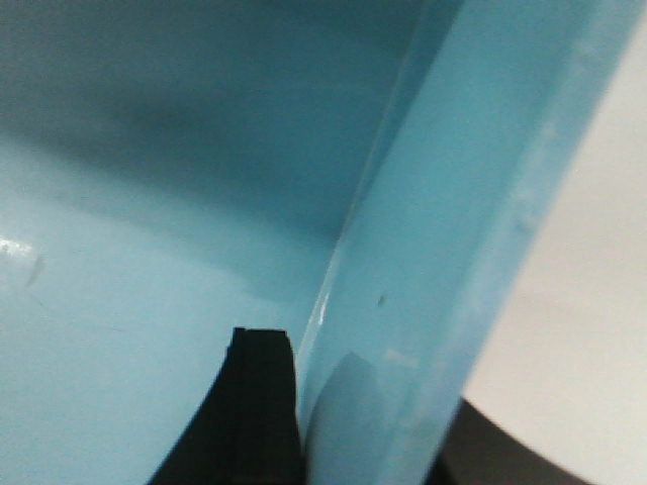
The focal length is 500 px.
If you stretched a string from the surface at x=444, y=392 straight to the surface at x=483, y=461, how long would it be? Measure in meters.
0.011 m
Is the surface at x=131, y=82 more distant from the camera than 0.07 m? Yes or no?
yes
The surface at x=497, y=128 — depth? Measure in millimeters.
65 mm
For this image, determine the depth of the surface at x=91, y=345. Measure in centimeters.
17.5 cm
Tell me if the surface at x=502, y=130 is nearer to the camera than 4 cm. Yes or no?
no
